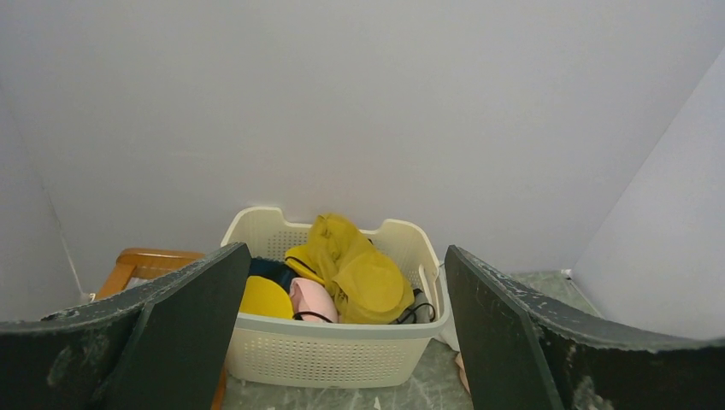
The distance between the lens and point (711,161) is 71.8 cm.
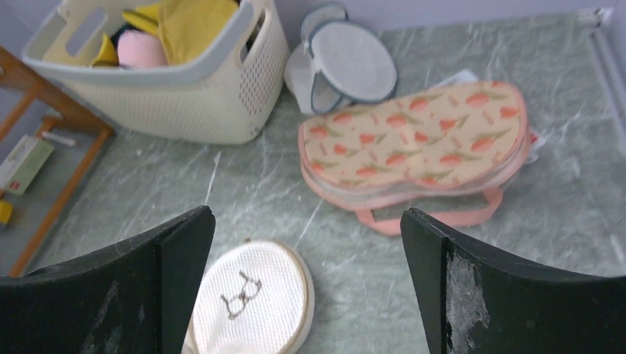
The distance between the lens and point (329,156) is 48.2 cm.
